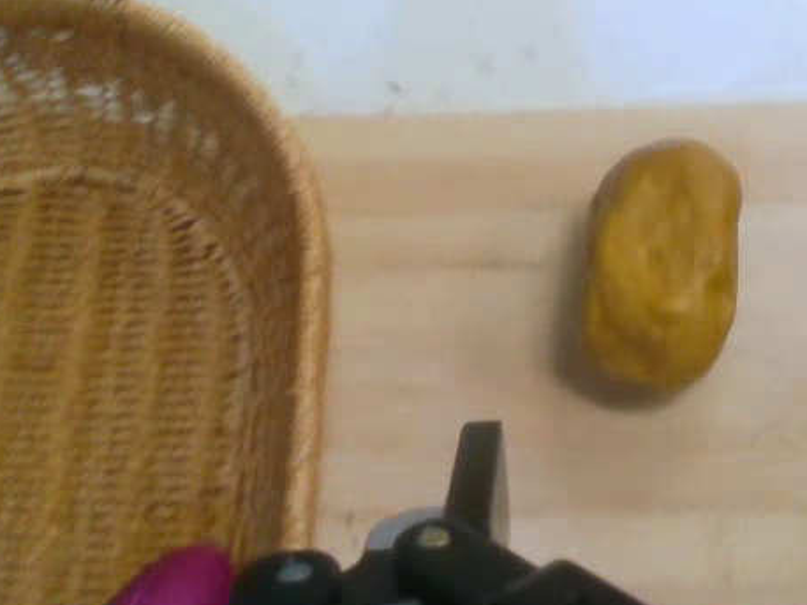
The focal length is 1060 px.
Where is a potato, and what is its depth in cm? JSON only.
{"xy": [663, 267], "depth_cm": 38.1}
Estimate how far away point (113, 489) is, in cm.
40.7
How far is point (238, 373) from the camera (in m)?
0.42
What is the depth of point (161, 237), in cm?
43.2
